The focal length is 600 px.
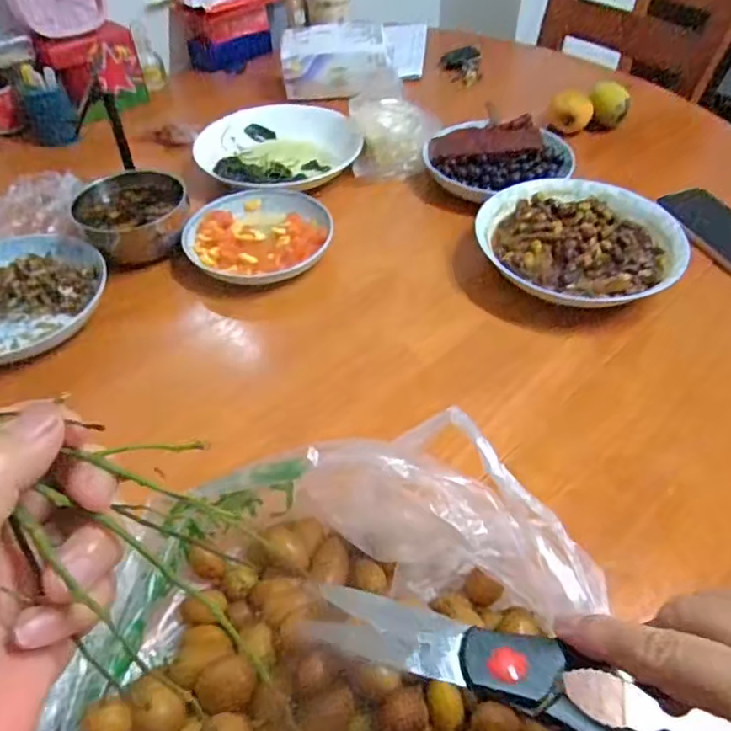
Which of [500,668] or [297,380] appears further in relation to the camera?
[297,380]

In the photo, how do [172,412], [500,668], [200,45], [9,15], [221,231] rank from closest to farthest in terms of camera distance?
[500,668] → [172,412] → [221,231] → [9,15] → [200,45]

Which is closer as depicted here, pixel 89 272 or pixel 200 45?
pixel 89 272

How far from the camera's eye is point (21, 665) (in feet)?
0.605

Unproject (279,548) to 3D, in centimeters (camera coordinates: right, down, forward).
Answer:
(-5.5, 11.6, 37.9)

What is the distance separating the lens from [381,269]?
2.036 feet

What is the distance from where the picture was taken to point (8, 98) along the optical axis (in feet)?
2.795

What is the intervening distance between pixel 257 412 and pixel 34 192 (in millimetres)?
418

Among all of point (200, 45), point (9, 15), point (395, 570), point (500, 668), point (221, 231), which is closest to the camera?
point (500, 668)

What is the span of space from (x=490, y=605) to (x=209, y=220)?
0.486m

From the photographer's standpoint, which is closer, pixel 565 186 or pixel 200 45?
pixel 565 186

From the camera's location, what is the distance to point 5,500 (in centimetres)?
17.5

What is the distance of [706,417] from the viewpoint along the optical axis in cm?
46.8

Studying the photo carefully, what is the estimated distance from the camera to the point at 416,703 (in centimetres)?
31.4

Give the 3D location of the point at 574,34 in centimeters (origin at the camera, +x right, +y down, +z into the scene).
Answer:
(47.1, -74.4, 134.7)

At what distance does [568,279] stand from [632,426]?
0.160 m

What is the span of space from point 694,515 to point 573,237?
0.957ft

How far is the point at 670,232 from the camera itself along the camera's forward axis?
0.589m

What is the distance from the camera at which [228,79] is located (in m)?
1.011

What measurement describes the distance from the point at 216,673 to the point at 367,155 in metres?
0.598

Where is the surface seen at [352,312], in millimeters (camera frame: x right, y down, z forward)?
(-13, -51, 579)

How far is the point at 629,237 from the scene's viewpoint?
0.593 metres

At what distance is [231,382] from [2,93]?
2.127 feet
